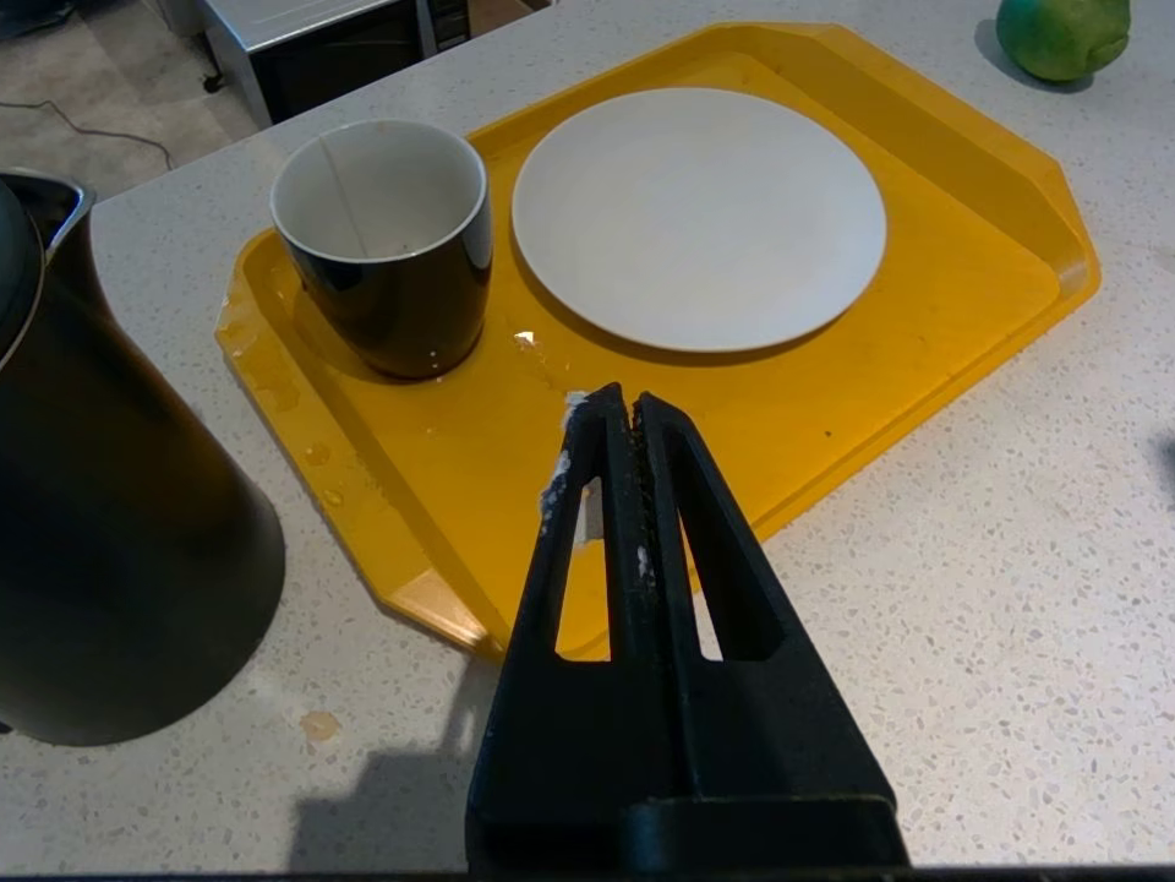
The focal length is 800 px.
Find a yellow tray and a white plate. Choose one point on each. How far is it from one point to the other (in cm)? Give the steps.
Yellow tray: pixel (995, 282), depth ≈ 43.4 cm
White plate: pixel (697, 213), depth ≈ 45.2 cm
Offset across the image ≈ 16.8 cm
Depth offset = 45.2 − 43.4 = 1.8 cm
Straight-line distance = √(offset across the image² + depth offset²) = √(16.8² + 1.8²) = 16.9 cm
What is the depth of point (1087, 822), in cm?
29.6
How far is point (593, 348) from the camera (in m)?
0.411
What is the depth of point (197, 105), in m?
1.927
